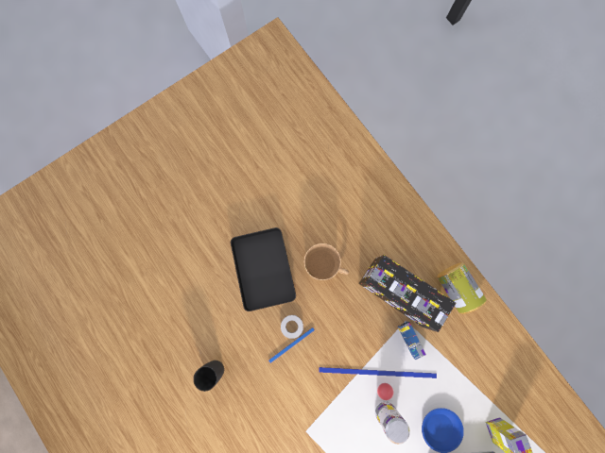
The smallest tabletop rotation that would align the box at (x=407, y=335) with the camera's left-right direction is 65°.
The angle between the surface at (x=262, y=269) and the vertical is 90°.
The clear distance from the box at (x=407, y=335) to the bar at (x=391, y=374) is 3.4 centimeters.
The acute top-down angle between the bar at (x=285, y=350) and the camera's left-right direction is 36°.
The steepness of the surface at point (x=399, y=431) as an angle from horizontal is 0°.
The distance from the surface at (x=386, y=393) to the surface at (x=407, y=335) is 14.7 centimeters.
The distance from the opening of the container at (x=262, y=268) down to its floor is 4.1 centimeters.
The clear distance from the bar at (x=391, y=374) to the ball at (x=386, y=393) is 1.7 centimeters.
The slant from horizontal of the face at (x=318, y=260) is 0°.
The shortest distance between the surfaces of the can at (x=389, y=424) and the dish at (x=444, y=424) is 6.1 centimeters.
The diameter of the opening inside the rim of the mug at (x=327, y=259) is 8.6 centimeters.
